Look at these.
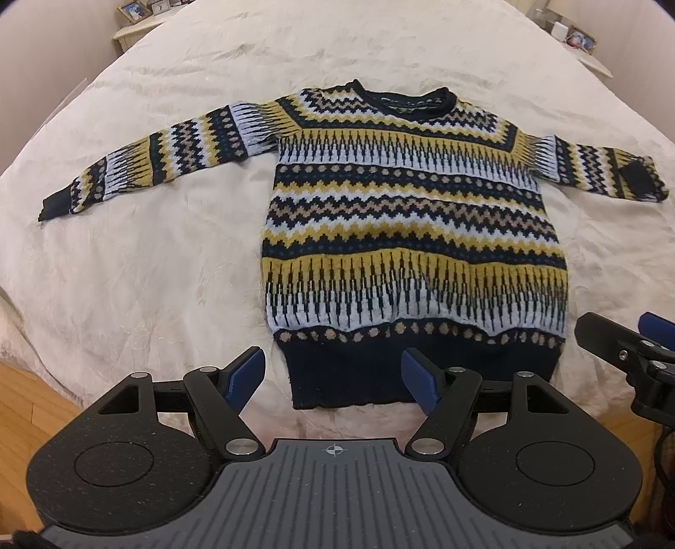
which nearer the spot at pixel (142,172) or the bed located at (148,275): the bed located at (148,275)
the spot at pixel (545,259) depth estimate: 33 centimetres
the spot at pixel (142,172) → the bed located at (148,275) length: 18 centimetres
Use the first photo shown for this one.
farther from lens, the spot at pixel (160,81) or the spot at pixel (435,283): the spot at pixel (160,81)
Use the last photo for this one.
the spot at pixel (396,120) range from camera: 44 centimetres
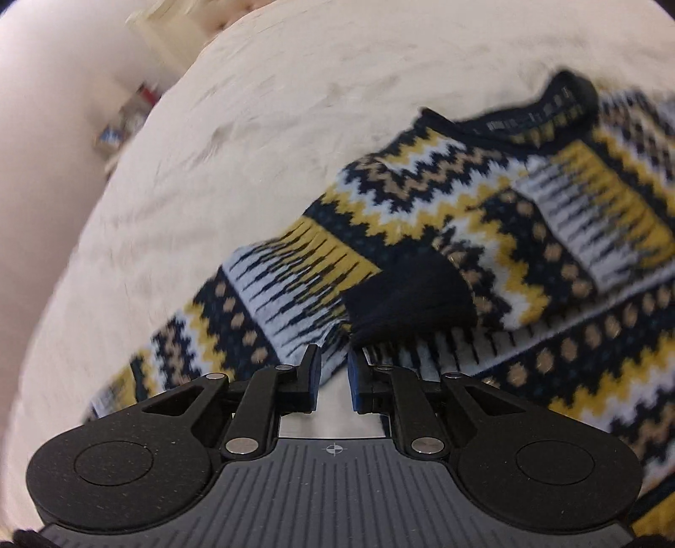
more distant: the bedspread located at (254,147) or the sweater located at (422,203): the bedspread
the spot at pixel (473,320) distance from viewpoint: 16 centimetres
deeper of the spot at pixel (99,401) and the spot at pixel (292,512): the spot at pixel (99,401)
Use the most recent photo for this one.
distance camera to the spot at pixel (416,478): 5 centimetres
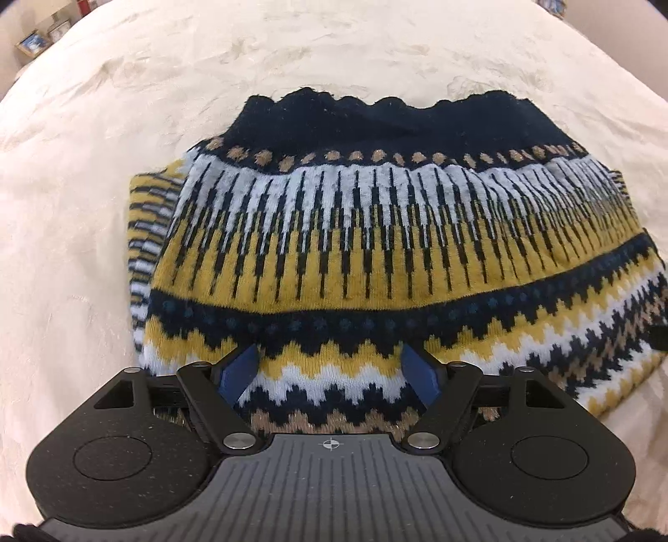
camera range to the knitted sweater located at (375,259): 16 centimetres
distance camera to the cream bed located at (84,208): 17 centimetres
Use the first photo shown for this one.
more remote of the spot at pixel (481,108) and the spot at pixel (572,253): the spot at pixel (481,108)
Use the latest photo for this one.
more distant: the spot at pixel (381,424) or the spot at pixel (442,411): the spot at pixel (381,424)
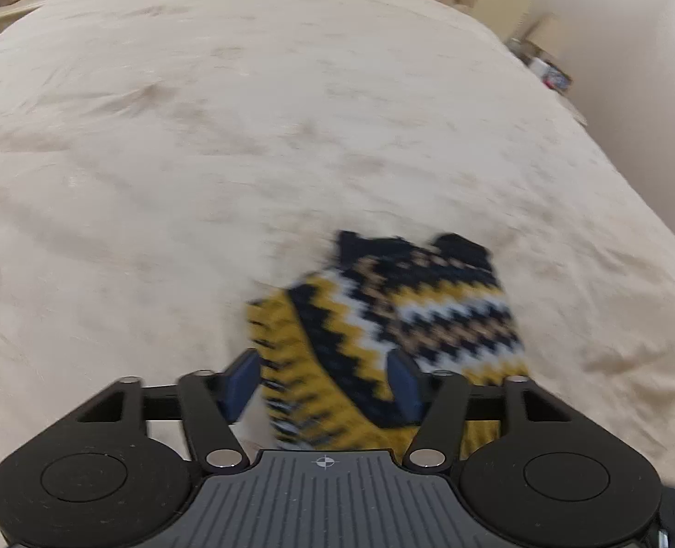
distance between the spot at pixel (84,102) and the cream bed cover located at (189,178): 15 centimetres
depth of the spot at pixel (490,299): 26 centimetres
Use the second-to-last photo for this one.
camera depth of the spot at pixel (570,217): 17 centimetres
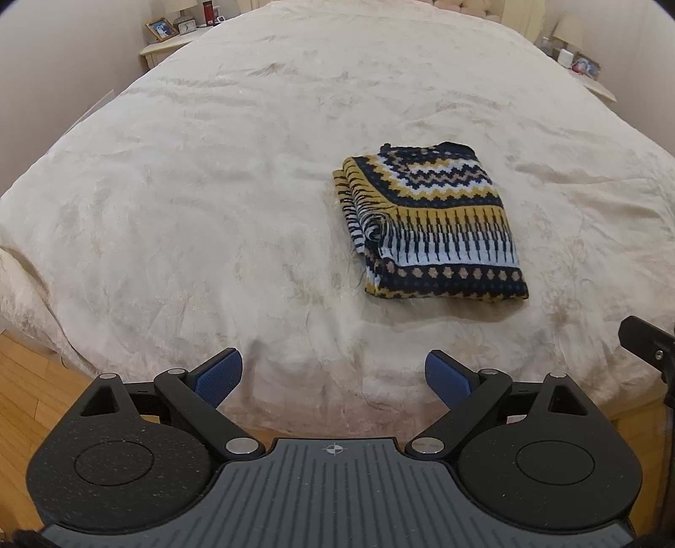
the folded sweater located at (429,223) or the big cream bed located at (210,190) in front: the folded sweater
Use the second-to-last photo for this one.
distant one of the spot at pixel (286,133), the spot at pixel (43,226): the spot at pixel (286,133)
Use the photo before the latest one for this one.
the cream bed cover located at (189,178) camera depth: 28 centimetres
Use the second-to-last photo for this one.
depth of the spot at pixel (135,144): 26 centimetres
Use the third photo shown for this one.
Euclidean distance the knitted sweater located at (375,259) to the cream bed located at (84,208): 21 centimetres
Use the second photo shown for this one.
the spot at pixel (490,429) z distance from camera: 6 centimetres
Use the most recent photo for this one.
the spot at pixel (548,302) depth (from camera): 33 centimetres
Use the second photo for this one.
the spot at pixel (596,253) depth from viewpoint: 14 centimetres
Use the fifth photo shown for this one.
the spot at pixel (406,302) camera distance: 33 centimetres
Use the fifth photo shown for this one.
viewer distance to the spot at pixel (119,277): 34 centimetres
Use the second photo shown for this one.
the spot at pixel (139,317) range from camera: 30 centimetres
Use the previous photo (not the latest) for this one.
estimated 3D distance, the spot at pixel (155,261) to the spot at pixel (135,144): 13 centimetres
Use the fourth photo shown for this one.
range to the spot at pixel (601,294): 40 centimetres
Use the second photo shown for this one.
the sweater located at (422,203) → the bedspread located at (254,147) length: 25 centimetres
